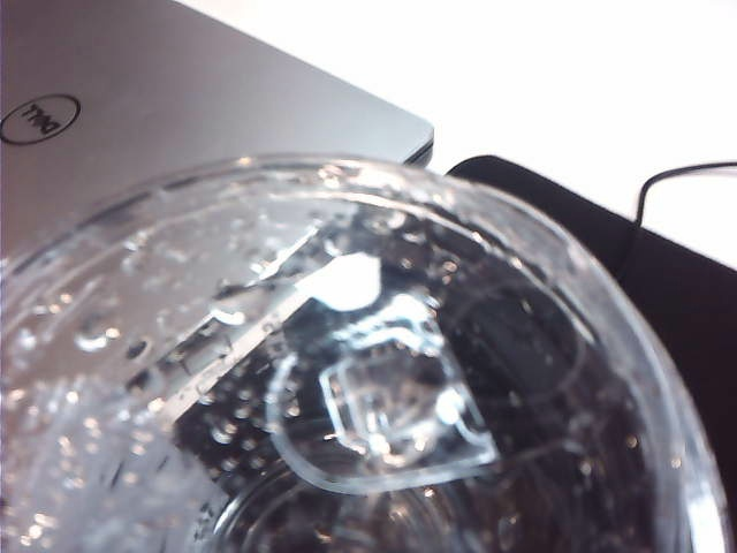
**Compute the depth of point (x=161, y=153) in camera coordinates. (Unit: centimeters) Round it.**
24

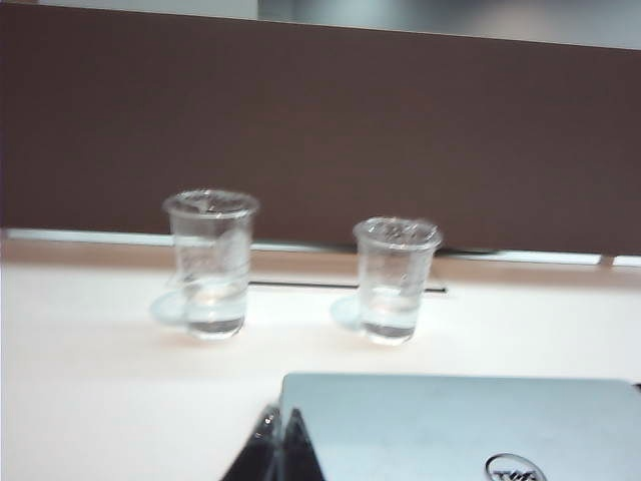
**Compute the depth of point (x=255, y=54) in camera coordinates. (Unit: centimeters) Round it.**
64

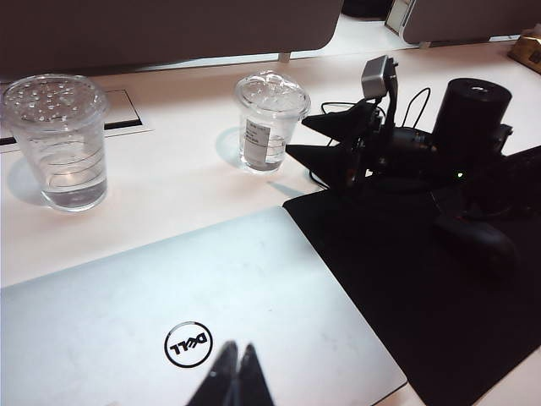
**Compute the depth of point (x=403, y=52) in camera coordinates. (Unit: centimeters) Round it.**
93

